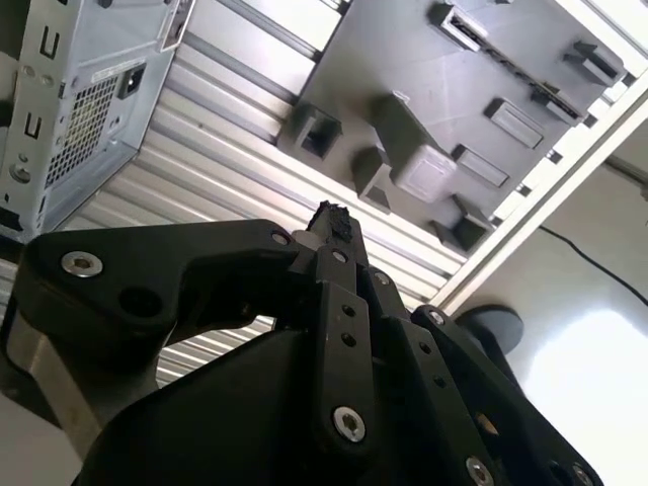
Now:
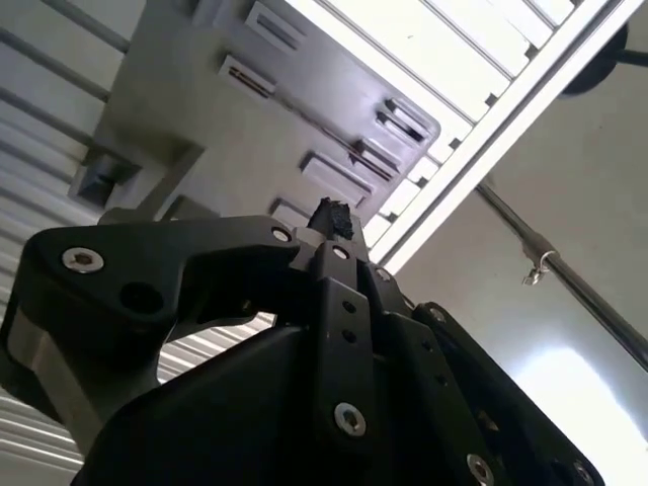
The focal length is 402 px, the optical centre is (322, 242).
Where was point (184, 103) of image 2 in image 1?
[388, 57]
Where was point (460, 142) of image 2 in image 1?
[634, 79]
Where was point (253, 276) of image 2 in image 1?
on the gripper
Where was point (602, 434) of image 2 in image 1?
out of view
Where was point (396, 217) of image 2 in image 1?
[560, 158]
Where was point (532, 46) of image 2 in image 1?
out of view
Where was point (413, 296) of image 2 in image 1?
hidden
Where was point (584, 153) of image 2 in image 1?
out of view
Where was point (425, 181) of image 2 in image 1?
[595, 121]
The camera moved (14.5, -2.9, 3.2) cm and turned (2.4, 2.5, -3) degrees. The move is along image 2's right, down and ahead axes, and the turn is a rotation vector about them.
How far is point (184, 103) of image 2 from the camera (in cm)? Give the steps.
Match in image 1: (388, 57)
Lens distortion: small
Corrected for the turn = (388, 57) rotated by (-2.4, -2.5, 3) degrees = (378, 81)
Disparity in x = 378 − 184 = 194 px
Pixels from centre = 378 − 322 = 56 px
Depth = (focal length × move right − pixels from centre × move ahead) ÷ disparity = (402 × 14.5 − 56 × 3.2) ÷ 194 = (5829 − 179.2) ÷ 194 = 5649.8 ÷ 194 = 29.1 cm
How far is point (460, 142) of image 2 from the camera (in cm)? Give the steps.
Match in image 1: (634, 79)
Lens distortion: small
Corrected for the turn = (634, 79) rotated by (-2.4, -2.5, 3) degrees = (610, 118)
Disparity in x = 610 − 460 = 150 px
Pixels from centre = 610 − 322 = 288 px
Depth = (focal length × move right − pixels from centre × move ahead) ÷ disparity = (402 × 14.5 − 288 × 3.2) ÷ 150 = (5829 − 921.6) ÷ 150 = 4907.4 ÷ 150 = 32.7 cm
